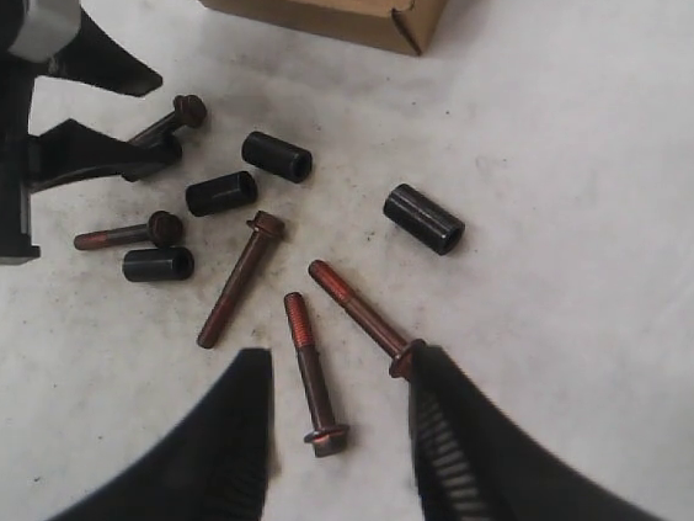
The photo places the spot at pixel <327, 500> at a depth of 27 centimeters.
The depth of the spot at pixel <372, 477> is 26 centimeters.
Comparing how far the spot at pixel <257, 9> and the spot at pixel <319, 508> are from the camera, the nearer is the spot at pixel <319, 508>.
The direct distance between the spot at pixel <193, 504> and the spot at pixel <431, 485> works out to 5 centimeters.
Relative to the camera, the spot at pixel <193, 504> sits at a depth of 7 centimeters.
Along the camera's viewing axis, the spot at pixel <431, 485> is 10 centimeters out.
